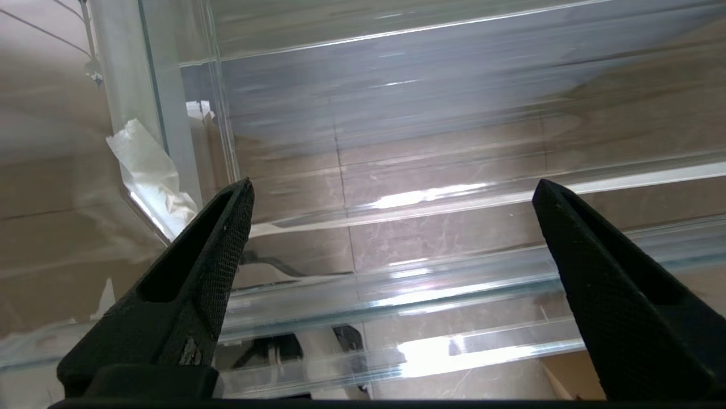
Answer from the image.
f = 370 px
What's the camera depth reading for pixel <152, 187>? ~7.3 in
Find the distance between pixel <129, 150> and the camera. ~7.3 in
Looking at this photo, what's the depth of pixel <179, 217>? ~7.2 in
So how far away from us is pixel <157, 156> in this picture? ~7.6 in
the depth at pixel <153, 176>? ~7.4 in
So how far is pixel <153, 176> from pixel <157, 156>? ~0.5 in
